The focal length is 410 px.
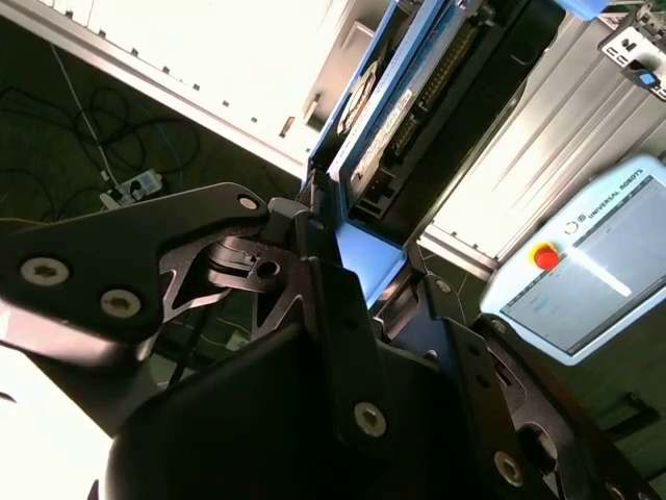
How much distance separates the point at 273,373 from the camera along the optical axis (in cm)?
7.3

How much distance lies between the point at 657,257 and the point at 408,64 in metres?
0.618

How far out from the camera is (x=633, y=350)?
172.2cm

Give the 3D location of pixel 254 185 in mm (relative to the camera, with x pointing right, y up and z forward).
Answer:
(-270, 217, 1452)

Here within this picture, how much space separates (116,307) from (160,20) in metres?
0.517

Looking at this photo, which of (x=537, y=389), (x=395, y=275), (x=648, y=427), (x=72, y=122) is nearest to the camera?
(x=537, y=389)

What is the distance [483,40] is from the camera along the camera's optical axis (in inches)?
4.28

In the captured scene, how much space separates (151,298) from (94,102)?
154.1cm

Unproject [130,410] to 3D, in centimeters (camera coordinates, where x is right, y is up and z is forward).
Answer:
(-3.0, -2.5, 6.2)

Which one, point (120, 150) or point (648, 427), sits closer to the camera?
point (120, 150)

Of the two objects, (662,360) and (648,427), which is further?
(648,427)

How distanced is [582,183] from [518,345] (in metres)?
0.532

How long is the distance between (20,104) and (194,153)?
0.578m

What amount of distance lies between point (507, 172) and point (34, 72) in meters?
1.466

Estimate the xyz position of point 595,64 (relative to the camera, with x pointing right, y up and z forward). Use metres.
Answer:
(0.312, 0.217, 0.481)

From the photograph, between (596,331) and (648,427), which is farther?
(648,427)

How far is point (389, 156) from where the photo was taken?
0.408 feet

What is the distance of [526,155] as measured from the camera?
0.536m

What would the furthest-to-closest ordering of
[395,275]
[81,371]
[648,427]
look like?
[648,427] > [395,275] > [81,371]

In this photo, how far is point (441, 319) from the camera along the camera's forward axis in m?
0.107

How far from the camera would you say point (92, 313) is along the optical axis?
6.2 cm

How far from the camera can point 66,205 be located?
1.489 m

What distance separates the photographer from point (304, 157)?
54.6 centimetres
